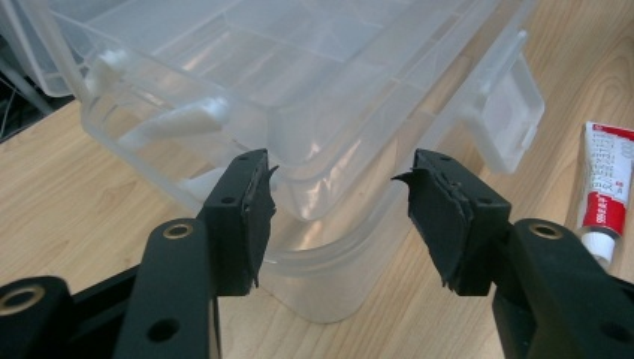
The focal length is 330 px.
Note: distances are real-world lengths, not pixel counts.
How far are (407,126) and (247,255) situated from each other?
0.234 meters

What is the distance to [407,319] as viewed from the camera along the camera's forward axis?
0.190 m

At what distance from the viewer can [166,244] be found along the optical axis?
0.227 ft

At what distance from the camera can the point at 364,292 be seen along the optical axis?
19.6 centimetres

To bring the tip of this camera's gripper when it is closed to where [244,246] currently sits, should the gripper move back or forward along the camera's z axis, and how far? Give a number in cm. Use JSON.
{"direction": "back", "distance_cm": 3.1}

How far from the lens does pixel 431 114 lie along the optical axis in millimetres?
292

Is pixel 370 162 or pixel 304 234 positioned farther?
pixel 370 162

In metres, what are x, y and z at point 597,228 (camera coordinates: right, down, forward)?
(0.166, 0.029, 0.191)

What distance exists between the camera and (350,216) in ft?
0.777

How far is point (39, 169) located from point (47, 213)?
63 millimetres

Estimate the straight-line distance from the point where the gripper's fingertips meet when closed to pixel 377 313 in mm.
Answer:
117

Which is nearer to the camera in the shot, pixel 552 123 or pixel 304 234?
pixel 304 234

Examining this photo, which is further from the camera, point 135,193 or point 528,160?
point 135,193

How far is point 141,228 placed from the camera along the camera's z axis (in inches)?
9.96

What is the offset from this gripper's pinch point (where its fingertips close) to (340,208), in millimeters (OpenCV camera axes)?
(7, 19, 129)

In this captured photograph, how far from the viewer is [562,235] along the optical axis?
7.0 cm

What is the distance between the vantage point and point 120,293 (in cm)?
7.0

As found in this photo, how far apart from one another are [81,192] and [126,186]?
41 millimetres

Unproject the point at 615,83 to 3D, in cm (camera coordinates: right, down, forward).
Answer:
(26.9, -8.7, 29.1)

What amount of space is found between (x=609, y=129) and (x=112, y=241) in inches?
15.42

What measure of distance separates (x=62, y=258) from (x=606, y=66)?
50.1cm

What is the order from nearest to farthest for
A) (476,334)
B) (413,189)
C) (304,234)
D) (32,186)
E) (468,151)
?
1. (413,189)
2. (476,334)
3. (304,234)
4. (468,151)
5. (32,186)

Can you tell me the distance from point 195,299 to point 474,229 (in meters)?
0.063

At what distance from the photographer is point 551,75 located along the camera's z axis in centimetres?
30.7

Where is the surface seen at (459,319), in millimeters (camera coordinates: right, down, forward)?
(83, 81, 187)

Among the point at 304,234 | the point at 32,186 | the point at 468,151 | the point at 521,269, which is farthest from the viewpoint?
the point at 32,186

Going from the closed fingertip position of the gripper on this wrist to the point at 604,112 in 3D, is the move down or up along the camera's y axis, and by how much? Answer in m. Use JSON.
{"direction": "up", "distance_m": 0.058}
